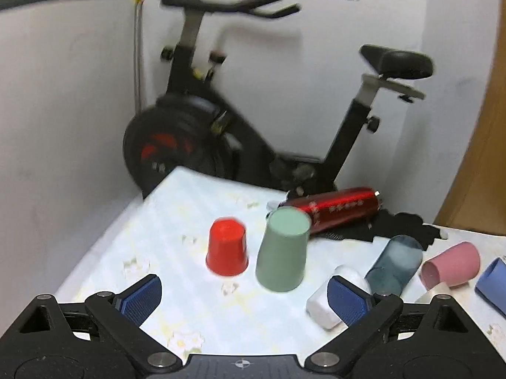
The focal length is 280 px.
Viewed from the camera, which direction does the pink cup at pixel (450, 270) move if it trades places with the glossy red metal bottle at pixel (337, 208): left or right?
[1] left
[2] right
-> 1
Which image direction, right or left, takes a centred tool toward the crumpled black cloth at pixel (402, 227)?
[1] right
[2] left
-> 1
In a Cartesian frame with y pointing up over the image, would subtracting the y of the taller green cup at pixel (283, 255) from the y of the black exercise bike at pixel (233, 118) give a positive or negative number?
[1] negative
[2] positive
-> 2
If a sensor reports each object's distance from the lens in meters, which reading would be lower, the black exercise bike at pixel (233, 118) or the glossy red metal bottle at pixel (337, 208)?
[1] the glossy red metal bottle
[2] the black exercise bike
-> 1
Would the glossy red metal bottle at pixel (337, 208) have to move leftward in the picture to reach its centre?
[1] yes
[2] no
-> 1
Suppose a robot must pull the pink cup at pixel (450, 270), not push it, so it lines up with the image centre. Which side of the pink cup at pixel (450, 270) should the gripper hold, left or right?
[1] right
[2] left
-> 2
